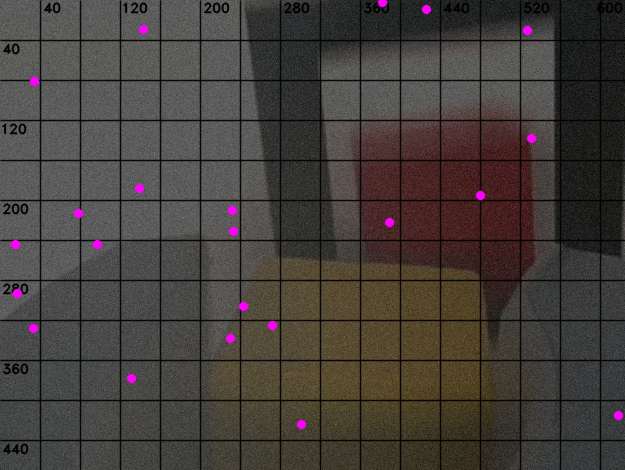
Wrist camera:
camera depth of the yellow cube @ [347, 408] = 11.6 cm
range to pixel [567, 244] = 24.2 cm
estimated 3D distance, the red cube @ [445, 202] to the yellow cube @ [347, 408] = 9.2 cm
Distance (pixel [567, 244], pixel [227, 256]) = 9.8 cm
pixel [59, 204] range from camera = 24.0 cm
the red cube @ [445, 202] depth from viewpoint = 19.9 cm
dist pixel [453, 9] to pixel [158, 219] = 9.9 cm
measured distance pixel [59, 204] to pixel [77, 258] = 1.7 cm
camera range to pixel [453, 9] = 22.5 cm
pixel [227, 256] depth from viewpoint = 24.4 cm
